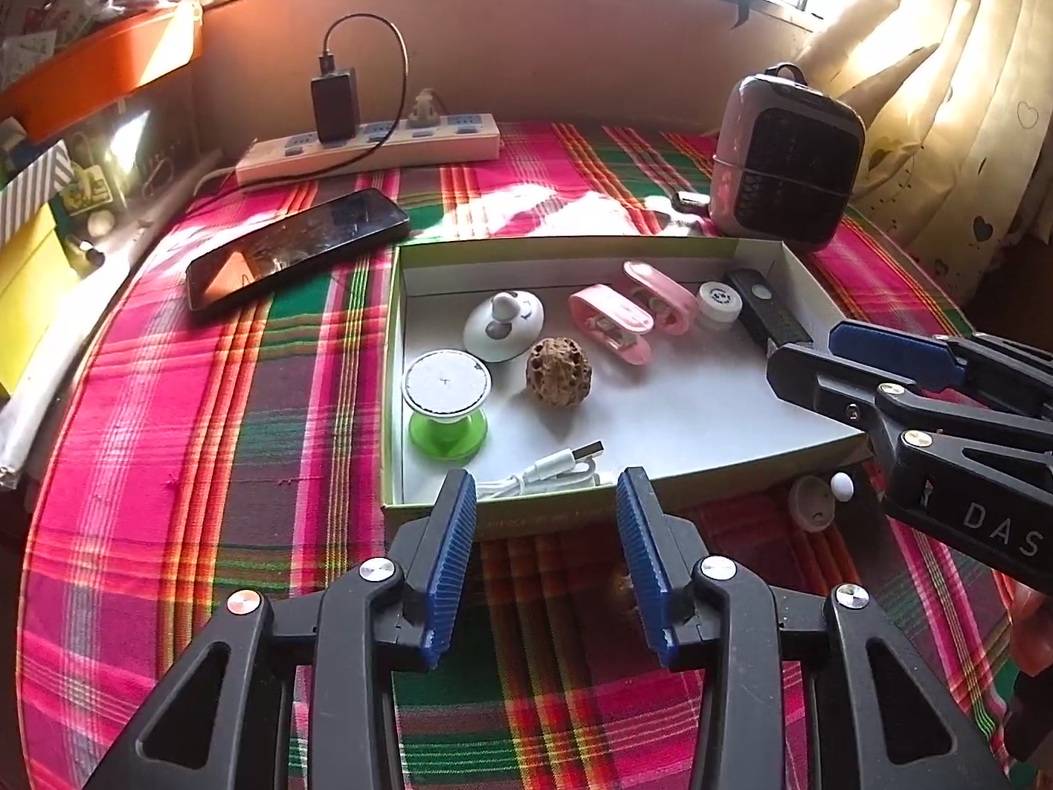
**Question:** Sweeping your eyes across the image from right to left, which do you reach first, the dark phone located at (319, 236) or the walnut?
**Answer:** the walnut

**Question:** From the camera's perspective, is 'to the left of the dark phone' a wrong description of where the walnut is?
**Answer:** yes

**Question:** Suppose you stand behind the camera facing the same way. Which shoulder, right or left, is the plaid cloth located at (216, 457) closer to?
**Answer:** left

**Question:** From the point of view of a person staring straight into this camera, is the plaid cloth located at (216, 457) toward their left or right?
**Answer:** right

